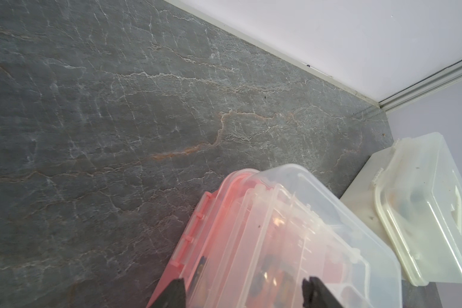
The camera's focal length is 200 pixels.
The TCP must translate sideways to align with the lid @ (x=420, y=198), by 23.6 cm right.
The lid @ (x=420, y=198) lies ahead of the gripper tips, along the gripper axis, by 16.0 cm.
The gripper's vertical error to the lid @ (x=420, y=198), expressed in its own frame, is 5.5 cm down.
